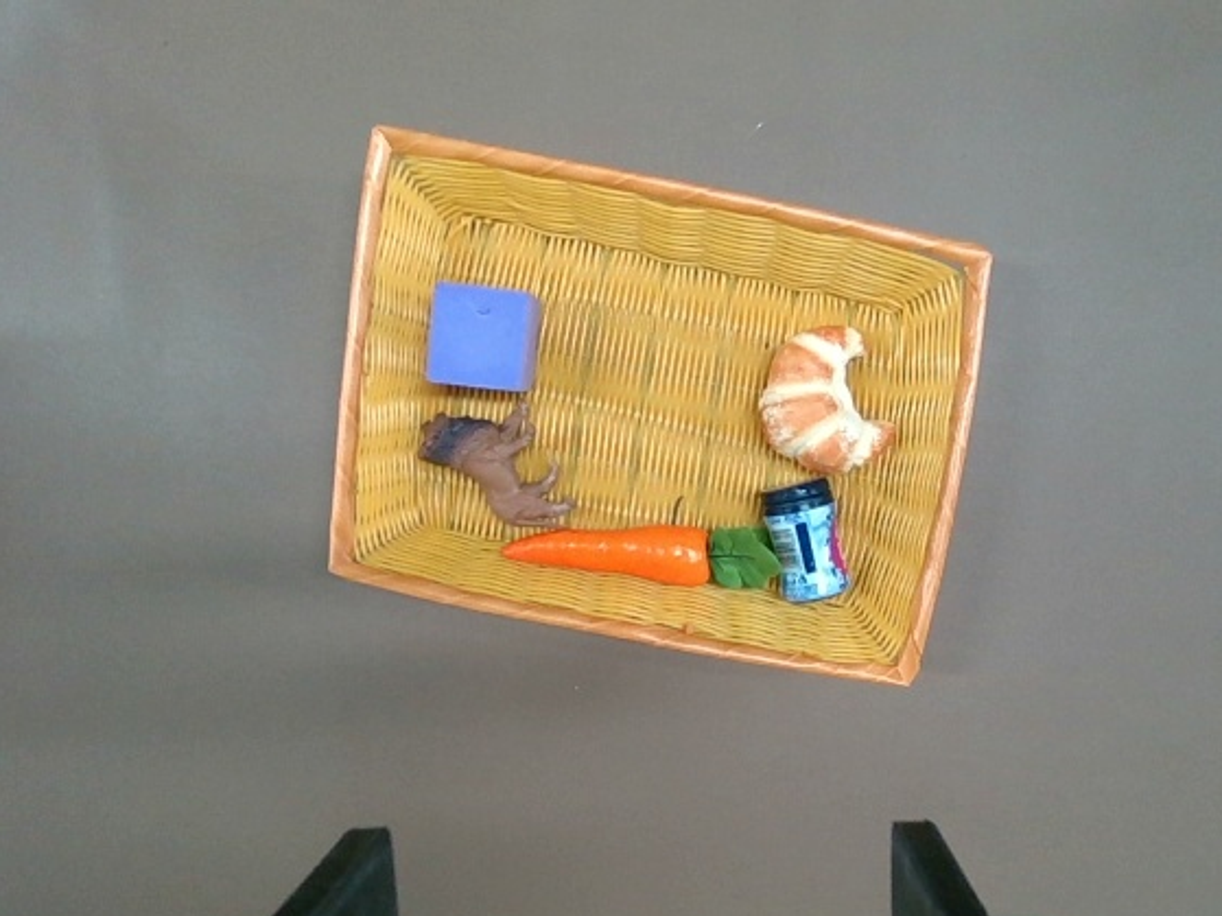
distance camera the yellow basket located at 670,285 Estimated at 58 centimetres.
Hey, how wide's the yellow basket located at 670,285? Something like 39 centimetres.
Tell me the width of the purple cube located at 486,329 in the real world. I'd say 7 centimetres.
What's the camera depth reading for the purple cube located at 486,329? That's 52 centimetres.
